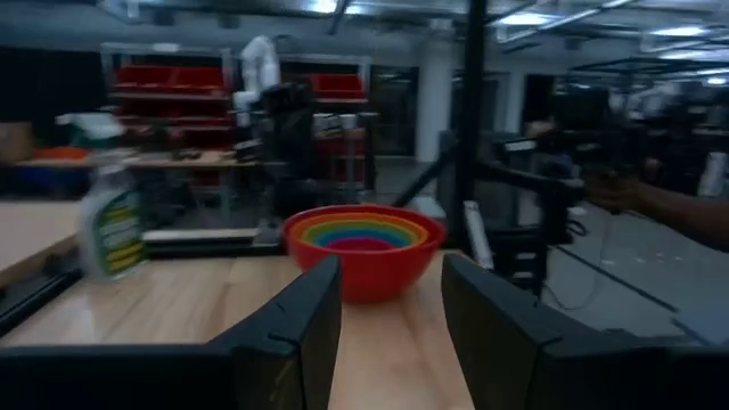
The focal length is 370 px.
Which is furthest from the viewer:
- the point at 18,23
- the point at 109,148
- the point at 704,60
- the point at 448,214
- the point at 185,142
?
the point at 704,60

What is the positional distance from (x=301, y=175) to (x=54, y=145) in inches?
107.75

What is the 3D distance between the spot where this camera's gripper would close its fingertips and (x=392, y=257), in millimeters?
390

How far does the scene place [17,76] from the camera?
3.472 m

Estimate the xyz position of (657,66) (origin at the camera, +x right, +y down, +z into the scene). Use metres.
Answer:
(3.648, -1.780, 4.576)

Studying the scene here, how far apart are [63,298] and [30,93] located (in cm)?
418.1

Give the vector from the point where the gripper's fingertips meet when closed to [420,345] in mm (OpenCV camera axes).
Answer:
(58, 156, 360)

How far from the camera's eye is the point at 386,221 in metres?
0.687

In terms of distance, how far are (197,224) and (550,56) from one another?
483.1 cm

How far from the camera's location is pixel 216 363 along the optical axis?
0.035 m

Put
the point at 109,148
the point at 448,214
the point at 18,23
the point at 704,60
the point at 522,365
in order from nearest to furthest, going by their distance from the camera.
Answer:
the point at 522,365
the point at 109,148
the point at 448,214
the point at 18,23
the point at 704,60

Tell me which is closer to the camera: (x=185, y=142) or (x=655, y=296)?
(x=655, y=296)

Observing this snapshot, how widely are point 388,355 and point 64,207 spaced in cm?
91.6

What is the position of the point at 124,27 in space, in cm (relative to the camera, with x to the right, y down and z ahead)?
(-289.7, -215.8, 435.9)

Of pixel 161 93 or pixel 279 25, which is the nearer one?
pixel 161 93

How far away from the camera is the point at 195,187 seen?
3.395 metres

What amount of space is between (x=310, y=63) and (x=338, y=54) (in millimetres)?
609

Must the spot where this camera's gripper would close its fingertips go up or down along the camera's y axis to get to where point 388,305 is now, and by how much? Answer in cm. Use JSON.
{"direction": "down", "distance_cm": 13.0}

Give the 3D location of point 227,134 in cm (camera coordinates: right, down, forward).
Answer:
(-129.0, -67.8, 339.3)

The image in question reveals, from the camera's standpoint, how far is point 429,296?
595 millimetres

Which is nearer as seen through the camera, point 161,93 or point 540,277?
point 540,277

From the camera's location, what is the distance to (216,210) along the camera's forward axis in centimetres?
343.8

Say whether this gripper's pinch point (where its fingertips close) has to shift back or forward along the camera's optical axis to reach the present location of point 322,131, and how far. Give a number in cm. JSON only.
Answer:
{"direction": "forward", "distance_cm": 51.6}

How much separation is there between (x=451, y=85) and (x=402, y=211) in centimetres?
496.0

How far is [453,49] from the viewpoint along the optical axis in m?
5.097

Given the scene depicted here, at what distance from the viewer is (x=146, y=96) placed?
10.823 feet

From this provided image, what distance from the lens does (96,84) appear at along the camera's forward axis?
11.618 feet
